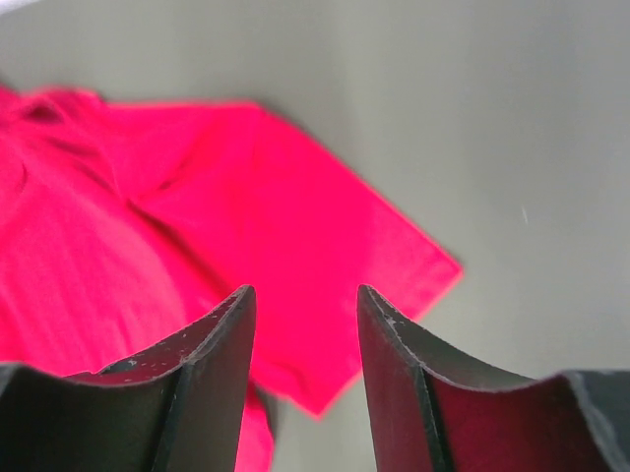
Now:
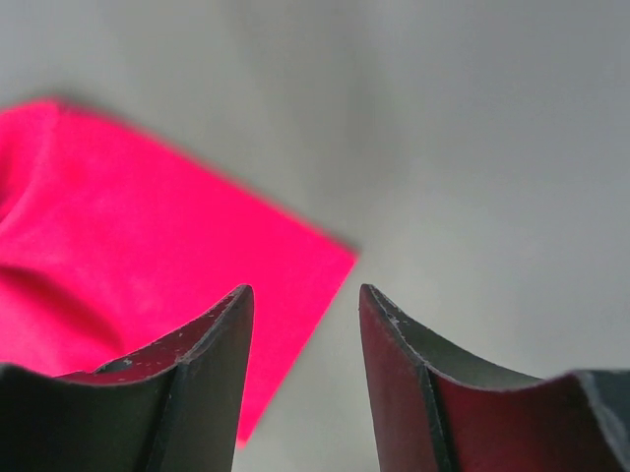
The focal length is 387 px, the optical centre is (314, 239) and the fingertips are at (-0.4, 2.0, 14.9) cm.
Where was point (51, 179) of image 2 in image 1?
[237, 168]
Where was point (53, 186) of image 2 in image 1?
[236, 174]
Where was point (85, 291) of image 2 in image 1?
[226, 268]
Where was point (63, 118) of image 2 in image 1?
[262, 119]
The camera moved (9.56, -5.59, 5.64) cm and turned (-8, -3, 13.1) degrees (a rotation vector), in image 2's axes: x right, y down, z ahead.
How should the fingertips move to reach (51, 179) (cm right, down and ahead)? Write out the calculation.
Same point in image 1: (237, 168)
Lens distortion: small
Corrected for the turn = (237, 168) rotated by (8, 3, -13.1) degrees = (235, 130)
Shift in x = 235 - 51 = 184 px
Pixels from centre = 235 - 314 = -79 px
Depth = (focal length * move right - pixels from centre * move ahead) / shift = (387 * 9.56 - (-79) * 5.64) / 184 = (3699.72 - (-445.56)) / 184 = 4145.28 / 184 = 22.5 cm
Right of the camera ~ -15.5 cm
Down from the camera ~ -3.6 cm
From the fingertips = (right, down, depth) - fingertips = (-15.5, -3.6, 22.5) - (-0.4, 2.0, 14.9) = (-15.1, -5.6, 7.6) cm
Between the fingers? no
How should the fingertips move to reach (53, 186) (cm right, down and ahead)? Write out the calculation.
Same point in image 1: (236, 174)
Lens distortion: small
Corrected for the turn = (236, 174) rotated by (8, 3, -13.1) degrees = (236, 136)
Shift in x = 236 - 53 = 183 px
Pixels from centre = 236 - 314 = -78 px
Depth = (focal length * move right - pixels from centre * move ahead) / shift = (387 * 9.56 - (-78) * 5.64) / 183 = (3699.72 - (-439.92)) / 183 = 4139.64 / 183 = 22.6 cm
Right of the camera ~ -15.5 cm
Down from the camera ~ -3.1 cm
From the fingertips = (right, down, depth) - fingertips = (-15.5, -3.1, 22.6) - (-0.4, 2.0, 14.9) = (-15.1, -5.1, 7.7) cm
Between the fingers? no
